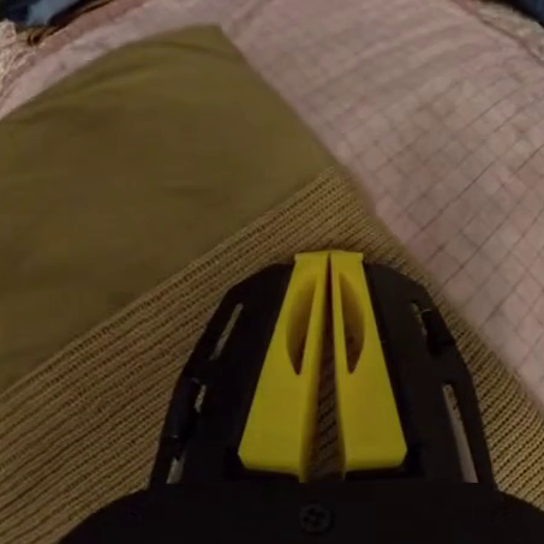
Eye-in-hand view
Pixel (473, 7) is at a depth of 30 cm.
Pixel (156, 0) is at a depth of 36 cm.
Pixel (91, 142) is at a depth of 23 cm.
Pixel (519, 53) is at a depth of 27 cm.
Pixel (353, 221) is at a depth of 20 cm.
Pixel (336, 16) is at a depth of 31 cm.
